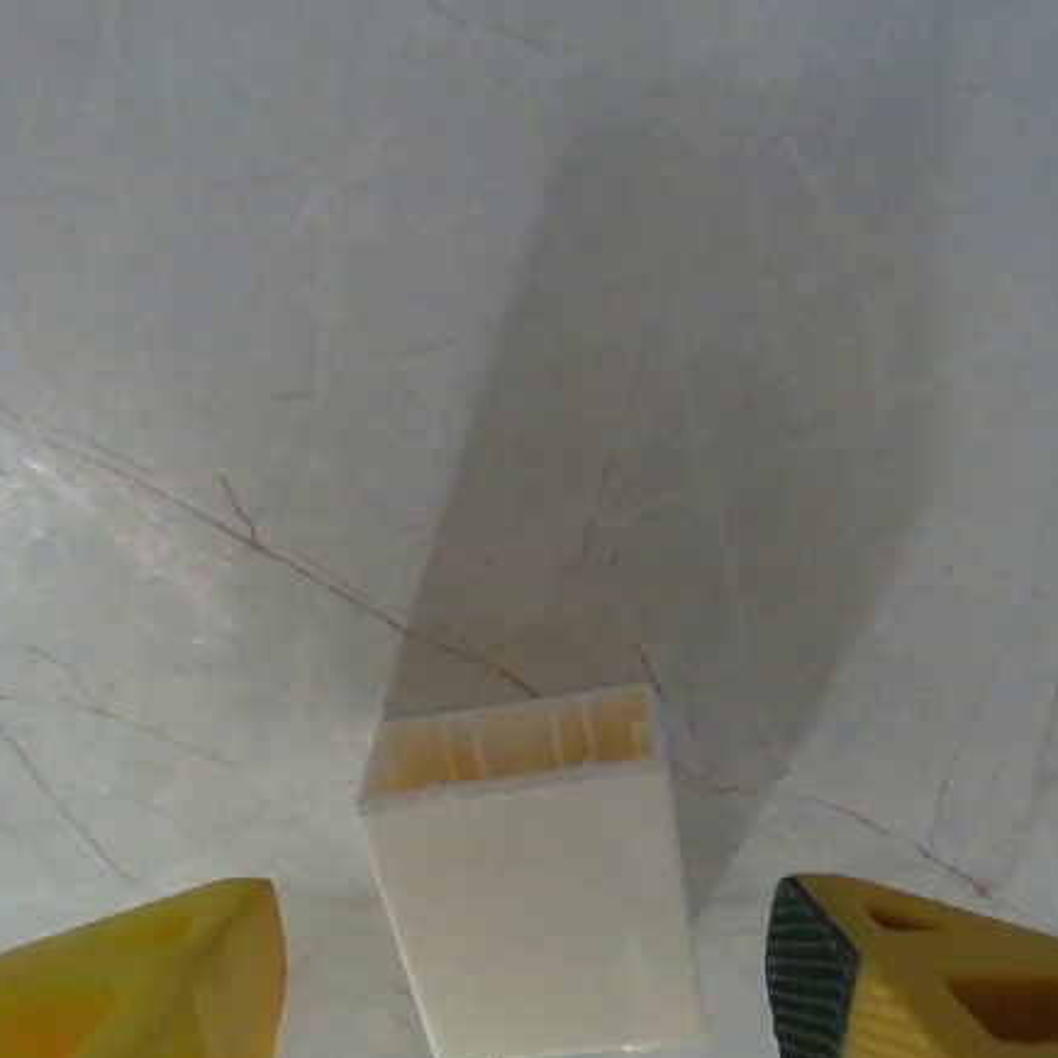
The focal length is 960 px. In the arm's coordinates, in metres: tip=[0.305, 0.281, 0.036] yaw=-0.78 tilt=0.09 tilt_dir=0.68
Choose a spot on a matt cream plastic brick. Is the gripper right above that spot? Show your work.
Matt cream plastic brick: pixel (537, 920)
Spot straight below the gripper: (527, 887)
Gap right in the image ≈ 0.001 m
Gap up in the image ≈ -0.005 m
Image right, in the arm's axes = (cos(yaw), sin(yaw)) = (cos(-0.78), sin(-0.78)) = (0.711, -0.703)
Image up, in the arm's axes = (-sin(yaw), cos(yaw)) = (0.703, 0.711)
Move = gap right × image right + gap up × image up = 0.001 × (0.711, -0.703) + (-0.005) × (0.703, 0.711) = (-0.003, -0.004) m
Target = tip + move = (0.305, 0.281) + (-0.003, -0.004) = (0.302, 0.277) m
Distance to move = √((-0.003)² + (-0.004)²) = 0.005 m
Lined up (within 0.02 m)? 0.005 < 0.02, so yes
